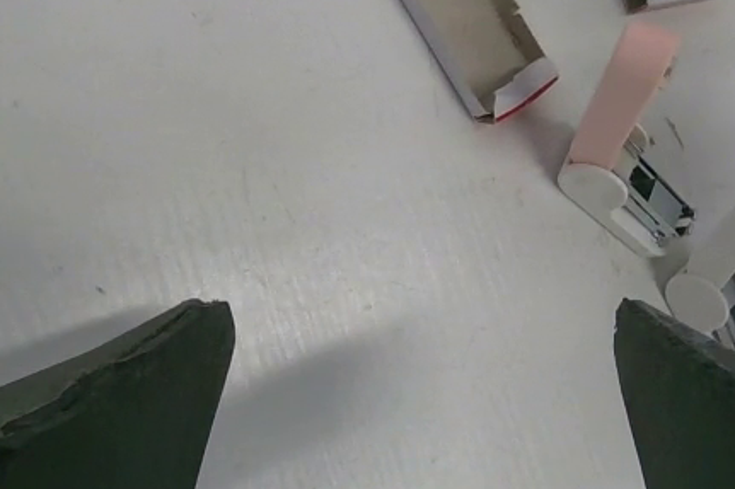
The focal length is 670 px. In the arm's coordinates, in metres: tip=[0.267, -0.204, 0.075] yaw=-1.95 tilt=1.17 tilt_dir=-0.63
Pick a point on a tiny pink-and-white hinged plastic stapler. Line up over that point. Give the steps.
Tiny pink-and-white hinged plastic stapler: pixel (607, 176)
Spot straight below the gripper: (320, 332)
Error right in the image ≈ 0.093 m
Error up in the image ≈ 0.056 m
Image right, in the arm's axes = (cos(yaw), sin(yaw)) = (cos(-1.95), sin(-1.95)) = (-0.370, -0.929)
Image up, in the arm's axes = (-sin(yaw), cos(yaw)) = (0.929, -0.370)
Move = error right × image right + error up × image up = 0.093 × (-0.370, -0.929) + 0.056 × (0.929, -0.370) = (0.018, -0.107) m
Target = tip + move = (0.267, -0.204) + (0.018, -0.107) = (0.285, -0.311) m
Length of the move = √(0.018² + (-0.107)²) = 0.109 m
Lined up to begin with (within 0.02 m)? 0.109 ≥ 0.02, so no
